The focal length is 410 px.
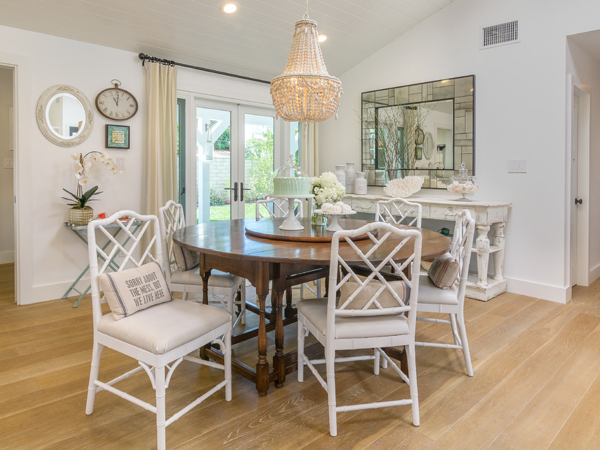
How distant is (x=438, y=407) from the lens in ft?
6.54

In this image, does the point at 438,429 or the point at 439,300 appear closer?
the point at 438,429

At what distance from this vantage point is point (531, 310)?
3.45 metres

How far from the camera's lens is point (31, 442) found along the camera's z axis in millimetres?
1714

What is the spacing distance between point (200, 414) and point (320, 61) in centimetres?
217

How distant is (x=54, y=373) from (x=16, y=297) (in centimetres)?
166

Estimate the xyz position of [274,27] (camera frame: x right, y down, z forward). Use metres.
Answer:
(-0.25, -1.95, 4.09)

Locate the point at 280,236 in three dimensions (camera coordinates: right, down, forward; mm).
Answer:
(-112, 64, 2334)

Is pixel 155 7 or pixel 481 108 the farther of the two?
pixel 481 108

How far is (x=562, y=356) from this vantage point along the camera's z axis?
8.39 feet

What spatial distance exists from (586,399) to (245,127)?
13.7 ft

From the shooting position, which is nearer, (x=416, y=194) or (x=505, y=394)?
(x=505, y=394)

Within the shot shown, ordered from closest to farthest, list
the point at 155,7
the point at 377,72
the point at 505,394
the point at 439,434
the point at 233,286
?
the point at 439,434 < the point at 505,394 < the point at 233,286 < the point at 155,7 < the point at 377,72

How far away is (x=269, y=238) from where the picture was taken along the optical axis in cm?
235

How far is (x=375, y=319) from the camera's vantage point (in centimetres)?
185

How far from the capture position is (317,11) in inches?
156

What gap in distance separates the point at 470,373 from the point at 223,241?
1.54m

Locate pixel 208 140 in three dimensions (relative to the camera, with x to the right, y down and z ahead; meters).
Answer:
(-1.03, -0.95, 4.68)

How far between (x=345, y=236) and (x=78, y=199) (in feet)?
9.55

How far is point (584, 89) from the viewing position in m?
3.99

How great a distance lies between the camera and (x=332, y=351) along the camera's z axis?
1783 mm

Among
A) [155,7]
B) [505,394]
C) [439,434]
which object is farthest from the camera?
[155,7]

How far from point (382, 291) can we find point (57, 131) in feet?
10.8
